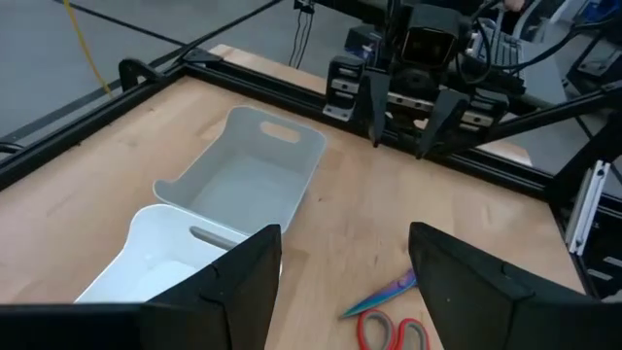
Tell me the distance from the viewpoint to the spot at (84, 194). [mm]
366 millimetres

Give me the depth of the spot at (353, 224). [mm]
424 millimetres

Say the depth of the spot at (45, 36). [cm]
215.0 centimetres

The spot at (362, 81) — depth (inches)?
12.7 inches

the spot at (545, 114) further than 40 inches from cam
no

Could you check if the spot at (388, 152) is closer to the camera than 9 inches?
no

